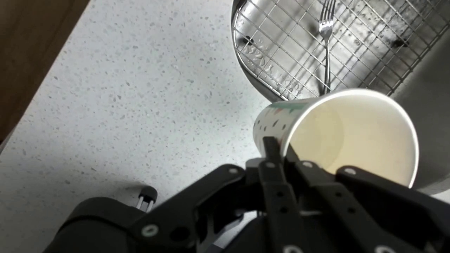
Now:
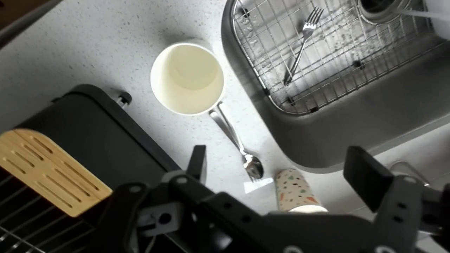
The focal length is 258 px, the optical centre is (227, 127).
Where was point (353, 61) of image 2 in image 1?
[391, 42]
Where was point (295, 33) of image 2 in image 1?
[311, 39]
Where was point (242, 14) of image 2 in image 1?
[245, 44]
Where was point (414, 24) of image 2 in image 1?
out of view
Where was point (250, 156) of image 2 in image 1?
hidden
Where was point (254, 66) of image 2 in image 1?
[280, 94]
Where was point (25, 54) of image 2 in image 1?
[7, 188]
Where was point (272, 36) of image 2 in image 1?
[287, 52]
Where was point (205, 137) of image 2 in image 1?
hidden
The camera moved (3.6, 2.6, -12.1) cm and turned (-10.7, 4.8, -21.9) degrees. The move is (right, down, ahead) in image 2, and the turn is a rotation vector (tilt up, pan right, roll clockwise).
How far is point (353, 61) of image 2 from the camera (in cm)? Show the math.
Same point in image 1: (391, 42)
Lens distortion: small
With the camera's turn undone = (391, 42) rotated by (10.7, -4.8, 21.9) degrees = (399, 58)
Disparity in x = 399 − 353 = 46 px
Pixels from centre = 399 − 227 = 172 px
Depth = (focal length × move right − pixels from centre × move ahead) ÷ disparity = (258 × 3.6 − 172 × (-12.1)) ÷ 46 = (928.8 − (-2081.2)) ÷ 46 = 3010 ÷ 46 = 65.4 cm
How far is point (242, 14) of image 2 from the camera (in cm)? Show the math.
Same point in image 1: (245, 44)
Lens distortion: small
With the camera's turn undone = (245, 44) rotated by (10.7, -4.8, 21.9) degrees = (266, -1)
Disparity in x = 266 − 242 = 24 px
Pixels from centre = 266 − 227 = 39 px
Depth = (focal length × move right − pixels from centre × move ahead) ÷ disparity = (258 × 3.6 − 39 × (-12.1)) ÷ 24 = (928.8 − (-471.9)) ÷ 24 = 1400.7 ÷ 24 = 58.4 cm
